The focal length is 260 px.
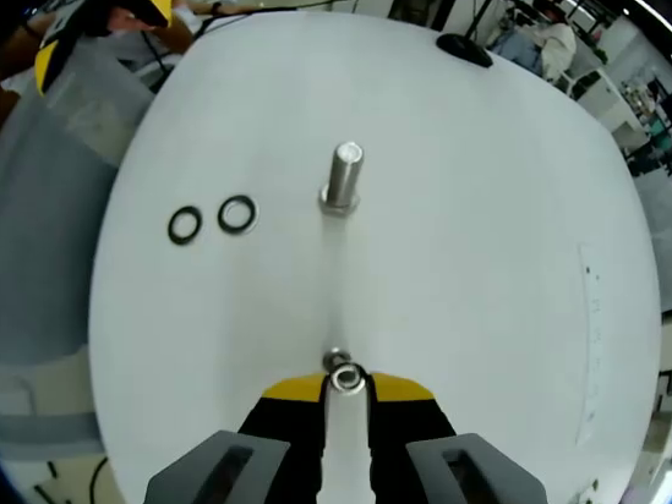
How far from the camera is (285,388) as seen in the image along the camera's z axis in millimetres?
88

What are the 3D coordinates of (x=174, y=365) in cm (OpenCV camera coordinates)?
(-12.7, 8.7, 16.1)

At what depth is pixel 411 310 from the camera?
0.192 m

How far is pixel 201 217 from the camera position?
0.195 meters

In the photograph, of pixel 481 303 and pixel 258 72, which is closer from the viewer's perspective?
pixel 481 303

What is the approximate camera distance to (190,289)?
0.179m

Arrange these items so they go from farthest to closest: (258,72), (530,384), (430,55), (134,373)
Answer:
1. (430,55)
2. (258,72)
3. (530,384)
4. (134,373)

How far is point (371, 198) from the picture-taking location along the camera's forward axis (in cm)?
21.5

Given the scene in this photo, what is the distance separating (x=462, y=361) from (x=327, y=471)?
143mm

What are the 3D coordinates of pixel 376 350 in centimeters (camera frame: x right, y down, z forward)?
(3.0, 7.3, 18.1)

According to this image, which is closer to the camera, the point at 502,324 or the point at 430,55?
the point at 502,324

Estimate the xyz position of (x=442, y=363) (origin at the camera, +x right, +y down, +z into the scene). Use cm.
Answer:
(8.5, 8.9, 18.2)

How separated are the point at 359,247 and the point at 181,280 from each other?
145mm

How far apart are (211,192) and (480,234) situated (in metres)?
0.246

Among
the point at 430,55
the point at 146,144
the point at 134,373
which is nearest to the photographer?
the point at 134,373

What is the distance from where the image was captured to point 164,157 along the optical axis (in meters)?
0.210

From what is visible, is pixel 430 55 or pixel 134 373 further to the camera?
pixel 430 55

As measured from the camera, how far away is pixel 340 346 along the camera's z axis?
7.07 inches

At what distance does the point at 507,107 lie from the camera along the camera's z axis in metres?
0.291

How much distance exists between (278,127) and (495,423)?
352 millimetres

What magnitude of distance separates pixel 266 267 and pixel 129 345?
14.5 cm

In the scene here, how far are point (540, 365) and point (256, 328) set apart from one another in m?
0.277

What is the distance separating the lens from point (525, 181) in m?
0.248
